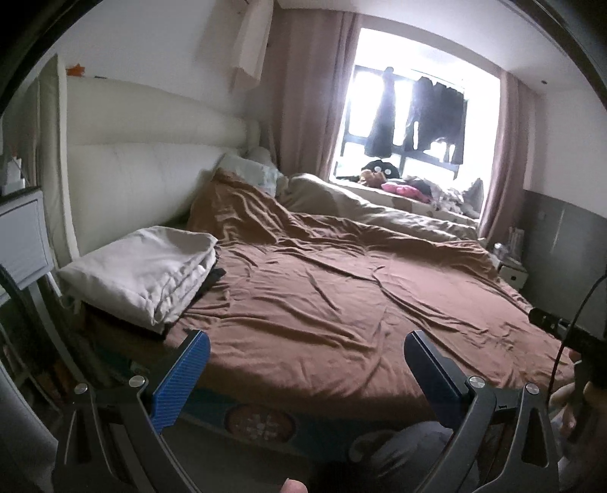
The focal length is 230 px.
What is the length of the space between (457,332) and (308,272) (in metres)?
0.495

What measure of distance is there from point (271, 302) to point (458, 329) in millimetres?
524

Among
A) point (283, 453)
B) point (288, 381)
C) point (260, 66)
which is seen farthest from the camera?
point (260, 66)

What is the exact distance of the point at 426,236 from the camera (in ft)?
4.116

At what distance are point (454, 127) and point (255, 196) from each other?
204.3 cm

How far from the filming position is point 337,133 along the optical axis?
161.3cm

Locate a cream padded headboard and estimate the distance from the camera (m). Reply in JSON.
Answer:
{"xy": [140, 166], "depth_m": 0.658}

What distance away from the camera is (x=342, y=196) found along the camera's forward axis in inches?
53.42

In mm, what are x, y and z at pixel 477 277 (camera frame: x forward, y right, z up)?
(924, 854, -71)

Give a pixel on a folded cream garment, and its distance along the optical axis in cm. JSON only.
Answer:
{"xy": [144, 270], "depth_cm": 38.4}

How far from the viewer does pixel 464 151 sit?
1704 millimetres

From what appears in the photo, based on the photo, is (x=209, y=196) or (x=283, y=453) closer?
(x=283, y=453)

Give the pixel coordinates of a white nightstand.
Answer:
[23, 234]

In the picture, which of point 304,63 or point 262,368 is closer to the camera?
point 262,368

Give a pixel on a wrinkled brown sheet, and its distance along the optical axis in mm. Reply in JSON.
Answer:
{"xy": [323, 300], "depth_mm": 601}

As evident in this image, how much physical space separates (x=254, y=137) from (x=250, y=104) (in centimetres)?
33.0

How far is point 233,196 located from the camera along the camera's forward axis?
3.331ft

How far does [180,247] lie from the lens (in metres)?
0.505

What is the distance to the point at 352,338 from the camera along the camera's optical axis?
477 millimetres

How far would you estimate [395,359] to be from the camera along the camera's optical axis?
422 mm

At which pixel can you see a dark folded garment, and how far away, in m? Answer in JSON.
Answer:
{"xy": [213, 281], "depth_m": 0.567}

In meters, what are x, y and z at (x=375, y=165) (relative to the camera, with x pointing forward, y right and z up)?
(2.228, 0.747, 1.037)
